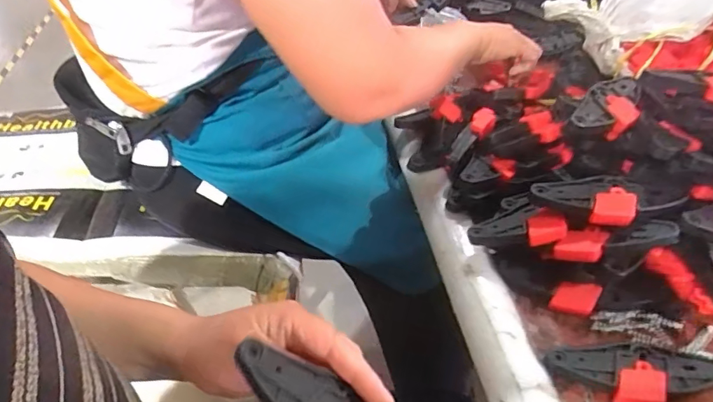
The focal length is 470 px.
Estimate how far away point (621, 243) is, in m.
0.394
